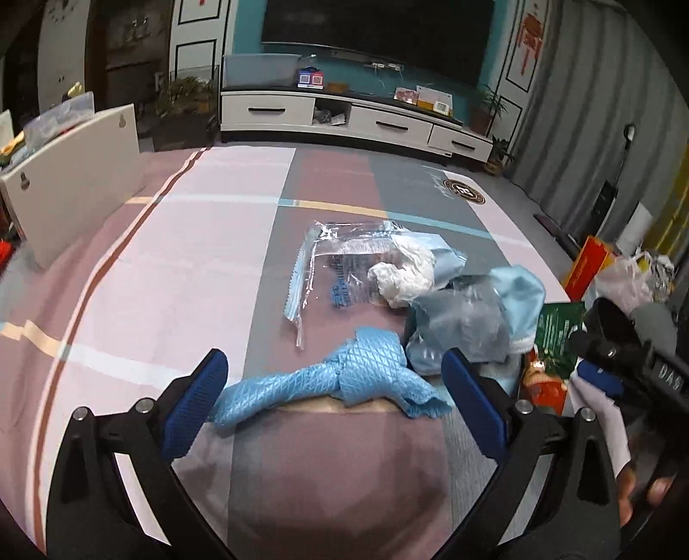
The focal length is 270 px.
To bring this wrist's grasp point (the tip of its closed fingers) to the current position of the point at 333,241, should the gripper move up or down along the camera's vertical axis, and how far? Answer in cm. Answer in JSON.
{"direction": "up", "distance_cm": 6.1}

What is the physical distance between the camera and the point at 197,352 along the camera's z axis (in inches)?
5.82

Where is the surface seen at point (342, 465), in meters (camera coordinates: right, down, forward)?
(0.005, 0.100, 0.116)

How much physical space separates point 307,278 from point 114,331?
0.492 feet

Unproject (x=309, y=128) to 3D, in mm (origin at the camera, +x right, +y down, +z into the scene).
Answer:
(-156, -967, 1521)

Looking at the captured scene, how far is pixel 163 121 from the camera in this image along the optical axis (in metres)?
1.21

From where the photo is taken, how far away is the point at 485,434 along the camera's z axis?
0.06 metres

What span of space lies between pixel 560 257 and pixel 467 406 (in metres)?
1.82

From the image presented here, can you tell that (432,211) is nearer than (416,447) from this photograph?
No

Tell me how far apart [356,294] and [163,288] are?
0.15 meters

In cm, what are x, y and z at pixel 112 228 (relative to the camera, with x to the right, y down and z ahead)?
(-24.3, -5.5, 21.1)

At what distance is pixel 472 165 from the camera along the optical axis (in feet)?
6.28

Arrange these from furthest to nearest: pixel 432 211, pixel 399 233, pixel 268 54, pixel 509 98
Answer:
pixel 509 98 → pixel 268 54 → pixel 432 211 → pixel 399 233

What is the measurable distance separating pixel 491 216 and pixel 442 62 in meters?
1.91

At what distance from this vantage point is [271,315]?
179 millimetres

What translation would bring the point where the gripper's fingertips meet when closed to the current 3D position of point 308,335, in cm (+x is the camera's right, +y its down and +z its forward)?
(-1.7, 0.3, 4.2)

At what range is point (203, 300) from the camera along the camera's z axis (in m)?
0.18

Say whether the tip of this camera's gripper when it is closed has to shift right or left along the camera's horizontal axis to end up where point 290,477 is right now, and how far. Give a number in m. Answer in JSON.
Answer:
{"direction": "left", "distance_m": 0.022}

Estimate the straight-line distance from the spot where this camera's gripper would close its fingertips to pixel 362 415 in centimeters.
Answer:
4.9

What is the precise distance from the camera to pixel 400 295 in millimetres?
175

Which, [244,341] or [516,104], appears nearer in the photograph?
[244,341]

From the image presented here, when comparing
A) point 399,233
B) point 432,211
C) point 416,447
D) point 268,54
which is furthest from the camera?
point 268,54

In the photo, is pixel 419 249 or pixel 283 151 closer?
pixel 419 249

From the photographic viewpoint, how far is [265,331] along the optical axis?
169 mm

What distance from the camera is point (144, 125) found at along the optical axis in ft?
6.25

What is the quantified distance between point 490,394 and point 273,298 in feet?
0.50

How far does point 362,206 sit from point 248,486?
0.29 meters
